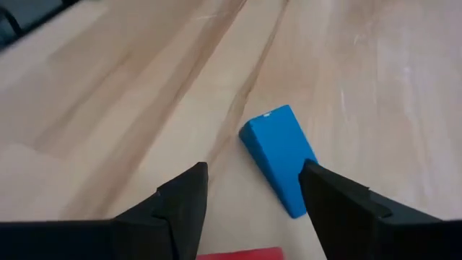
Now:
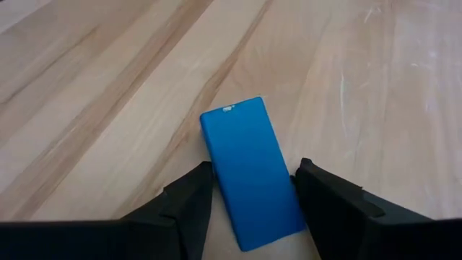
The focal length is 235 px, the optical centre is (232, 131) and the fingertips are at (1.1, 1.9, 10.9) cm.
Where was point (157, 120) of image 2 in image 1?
[201, 127]
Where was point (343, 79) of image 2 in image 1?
[343, 91]
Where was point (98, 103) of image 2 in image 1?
[148, 114]
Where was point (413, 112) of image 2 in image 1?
[397, 116]
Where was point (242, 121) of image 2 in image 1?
[278, 125]
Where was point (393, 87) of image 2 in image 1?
[380, 97]
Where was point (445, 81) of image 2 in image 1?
[418, 90]
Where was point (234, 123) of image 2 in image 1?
[273, 126]
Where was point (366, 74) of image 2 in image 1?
[359, 86]
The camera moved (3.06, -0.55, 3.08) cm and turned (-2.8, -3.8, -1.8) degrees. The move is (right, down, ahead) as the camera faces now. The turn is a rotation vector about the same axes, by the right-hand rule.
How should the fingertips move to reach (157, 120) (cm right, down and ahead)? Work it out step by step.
In image 1: (201, 127)
Lens distortion: small
Corrected for the turn = (201, 127) rotated by (2.8, 3.8, 1.8) degrees = (217, 115)
Parallax in x = 217 − 157 = 60 px
Pixels from centre = 217 − 232 = -15 px
Depth = (focal length × move right − pixels from centre × move ahead) / parallax = (235 × 3.06 − (-15) × 3.08) / 60 = (719.1 − (-46.2)) / 60 = 765.3 / 60 = 12.8 cm
Right of the camera = (x − centre x) × depth / focal length = (157 − 232) × 12.8 / 235 = -4.1 cm
Down from the camera = (y − centre y) × depth / focal length = (120 − 131) × 12.8 / 235 = -0.6 cm
Offset = (right, down, depth) − fingertips = (-4.1, -0.6, 12.8) − (1.1, 1.9, 10.9) = (-5.2, -2.5, 1.9) cm
Would the fingertips close on that exact spot? no
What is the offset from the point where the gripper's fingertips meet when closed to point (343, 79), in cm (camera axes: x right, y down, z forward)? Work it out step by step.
In image 1: (343, 91)
Lens distortion: small
Corrected for the turn = (343, 91) rotated by (2.8, 3.8, 1.8) degrees = (365, 81)
Parallax in x = 365 − 343 = 22 px
Pixels from centre = 365 − 232 = 133 px
Depth = (focal length × move right − pixels from centre × move ahead) / parallax = (235 × 3.06 − 133 × 3.08) / 22 = (719.1 − 409.64) / 22 = 309.46 / 22 = 14.1 cm
Right of the camera = (x − centre x) × depth / focal length = (343 − 232) × 14.1 / 235 = 6.7 cm
Down from the camera = (y − centre y) × depth / focal length = (79 − 131) × 14.1 / 235 = -3.1 cm
Offset = (right, down, depth) − fingertips = (6.7, -3.1, 14.1) − (1.1, 1.9, 10.9) = (5.6, -5.0, 3.2) cm
Would the fingertips close on that exact spot? no
